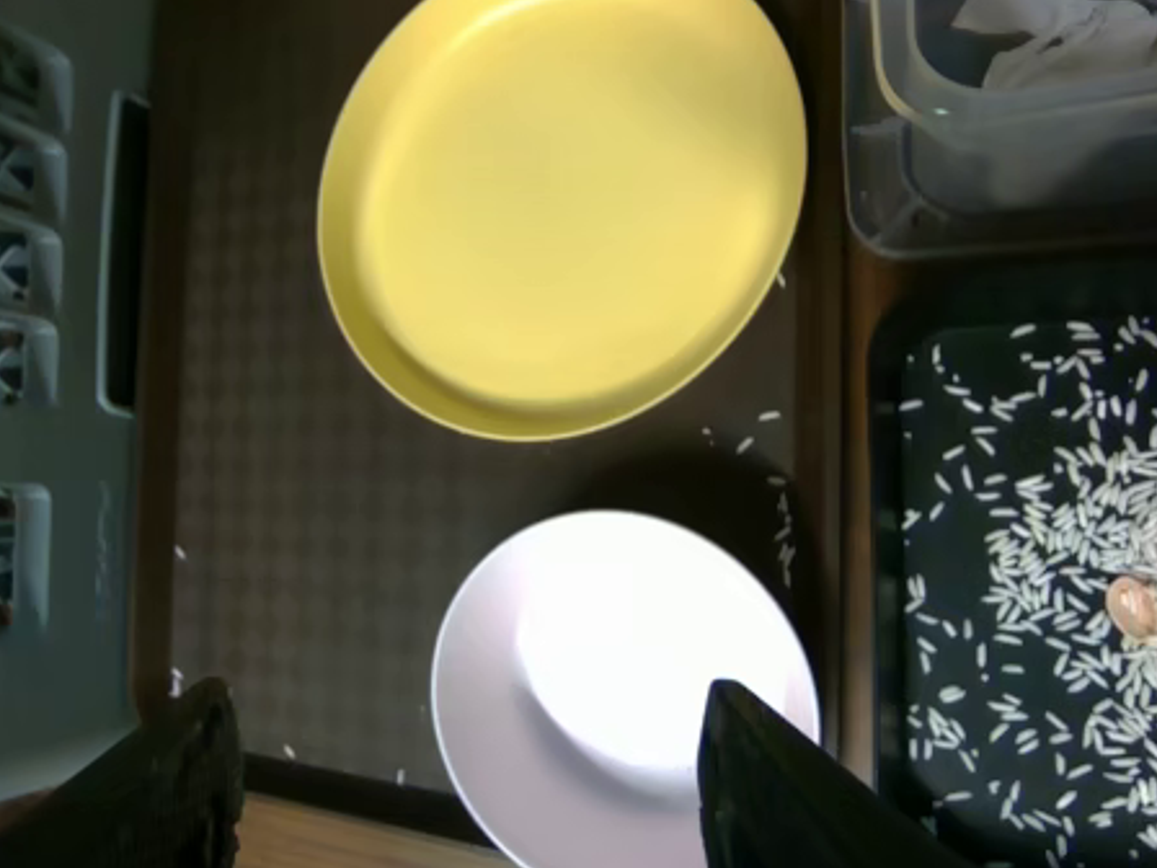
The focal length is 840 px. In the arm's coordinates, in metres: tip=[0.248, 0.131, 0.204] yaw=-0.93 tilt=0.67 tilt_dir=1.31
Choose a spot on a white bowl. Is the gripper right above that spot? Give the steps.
White bowl: pixel (608, 616)
Where the gripper would land: (727, 598)
Offset right in the picture ≈ -0.044 m
Offset up in the picture ≈ -0.010 m
Picture right, in the arm's axes = (cos(yaw), sin(yaw)) = (cos(-0.93), sin(-0.93)) = (0.598, -0.802)
Picture up, in the arm's axes = (-sin(yaw), cos(yaw)) = (0.802, 0.598)
Move = offset right × picture right + offset up × picture up = -0.044 × (0.598, -0.802) + (-0.010) × (0.802, 0.598) = (-0.034, 0.029) m
New position = tip + move = (0.248, 0.131) + (-0.034, 0.029) = (0.214, 0.160) m
Length of the move = √((-0.034)² + 0.029²) = 0.045 m
Lined up (within 0.02 m)? 0.045 ≥ 0.02, so no
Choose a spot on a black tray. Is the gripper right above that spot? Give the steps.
Black tray: pixel (959, 319)
Where the gripper would land: (727, 598)
Offset right in the picture ≈ 0.069 m
Offset up in the picture ≈ 0.087 m
Picture right, in the arm's axes = (cos(yaw), sin(yaw)) = (cos(-0.93), sin(-0.93)) = (0.598, -0.802)
Picture up, in the arm's axes = (-sin(yaw), cos(yaw)) = (0.802, 0.598)
Move = offset right × picture right + offset up × picture up = 0.069 × (0.598, -0.802) + 0.087 × (0.802, 0.598) = (0.111, -0.003) m
New position = tip + move = (0.248, 0.131) + (0.111, -0.003) = (0.359, 0.128) m
Length of the move = √(0.111² + (-0.003)²) = 0.111 m
Lined up (within 0.02 m)? 0.111 ≥ 0.02, so no
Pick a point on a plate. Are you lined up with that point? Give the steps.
Plate: pixel (561, 187)
Where the gripper would land: (727, 598)
Offset right in the picture ≈ -0.061 m
Offset up in the picture ≈ 0.151 m
Picture right, in the arm's axes = (cos(yaw), sin(yaw)) = (cos(-0.93), sin(-0.93)) = (0.598, -0.802)
Picture up, in the arm's axes = (-sin(yaw), cos(yaw)) = (0.802, 0.598)
Move = offset right × picture right + offset up × picture up = -0.061 × (0.598, -0.802) + 0.151 × (0.802, 0.598) = (0.085, 0.139) m
New position = tip + move = (0.248, 0.131) + (0.085, 0.139) = (0.333, 0.270) m
Length of the move = √(0.085² + 0.139²) = 0.163 m
Lined up (within 0.02 m)? 0.163 ≥ 0.02, so no
